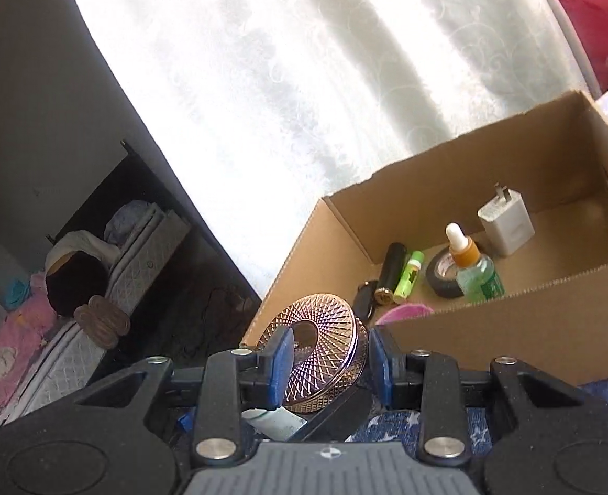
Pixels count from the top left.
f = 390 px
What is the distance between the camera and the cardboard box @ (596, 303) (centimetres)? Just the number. 15.9
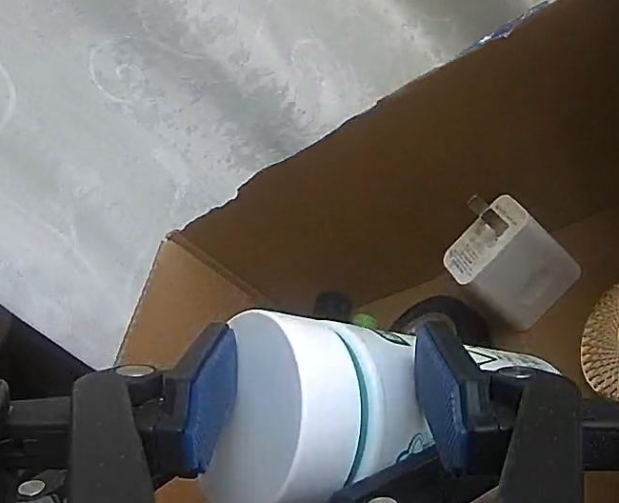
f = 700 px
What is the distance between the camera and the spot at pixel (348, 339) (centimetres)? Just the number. 13.5
